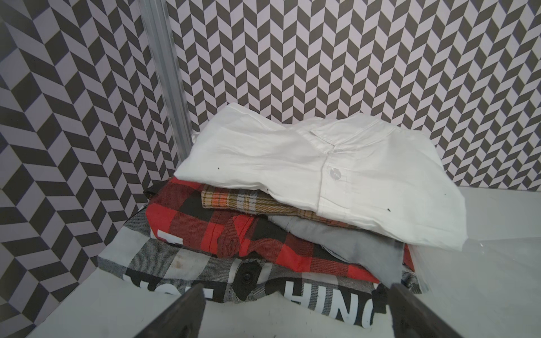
sideways move to the red-and-black checked shirt at column 224, row 233 (inches; positive means right):
-2.1
in-plane offset from the gripper's centerline to the white shirt at column 356, row 169 (inches; positive means right and up):
(3.2, 0.2)
fingertip plane to the white shirt at column 356, row 169 (inches):
4.4
forward reach from the jaw tips to the red-and-black checked shirt at column 224, row 233 (inches):
3.4
